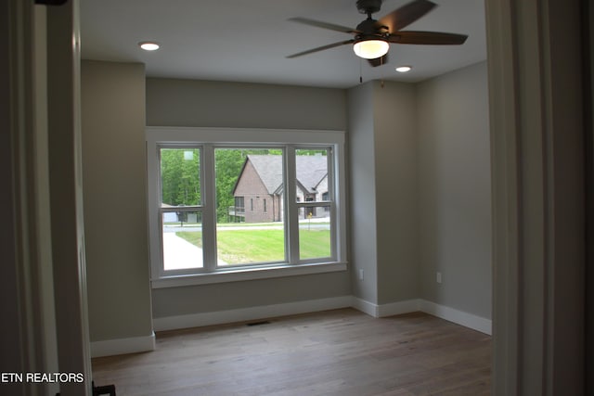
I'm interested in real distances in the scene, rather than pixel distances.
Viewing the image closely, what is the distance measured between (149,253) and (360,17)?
3.07 m

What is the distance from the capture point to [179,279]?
4.75 meters

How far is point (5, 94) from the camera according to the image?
52 centimetres

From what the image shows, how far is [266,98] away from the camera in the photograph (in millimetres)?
5125

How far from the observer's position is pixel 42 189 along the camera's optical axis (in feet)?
1.87

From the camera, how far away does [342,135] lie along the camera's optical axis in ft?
18.0

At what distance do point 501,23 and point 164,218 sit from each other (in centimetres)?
445

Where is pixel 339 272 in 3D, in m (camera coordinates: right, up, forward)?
(0.53, -0.93, 5.52)

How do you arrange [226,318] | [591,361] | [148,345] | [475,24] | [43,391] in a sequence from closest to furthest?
1. [43,391]
2. [591,361]
3. [475,24]
4. [148,345]
5. [226,318]

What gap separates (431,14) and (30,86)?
303 centimetres

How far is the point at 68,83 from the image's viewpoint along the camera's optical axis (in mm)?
630

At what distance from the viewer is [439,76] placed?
4855mm

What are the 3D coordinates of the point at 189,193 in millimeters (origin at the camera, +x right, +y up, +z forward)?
(-1207, 52, 4957)

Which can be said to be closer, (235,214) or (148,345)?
(148,345)

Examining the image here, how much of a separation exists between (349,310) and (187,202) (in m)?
2.34

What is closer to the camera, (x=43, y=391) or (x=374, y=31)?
(x=43, y=391)

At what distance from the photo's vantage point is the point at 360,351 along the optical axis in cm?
400

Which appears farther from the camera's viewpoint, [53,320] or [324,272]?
[324,272]

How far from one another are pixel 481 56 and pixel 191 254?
361cm

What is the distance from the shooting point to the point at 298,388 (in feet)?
10.8

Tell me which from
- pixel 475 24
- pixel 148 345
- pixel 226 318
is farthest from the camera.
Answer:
pixel 226 318

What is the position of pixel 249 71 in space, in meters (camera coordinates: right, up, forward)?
(-0.49, 1.30, 4.52)

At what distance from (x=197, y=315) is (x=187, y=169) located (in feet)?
5.35
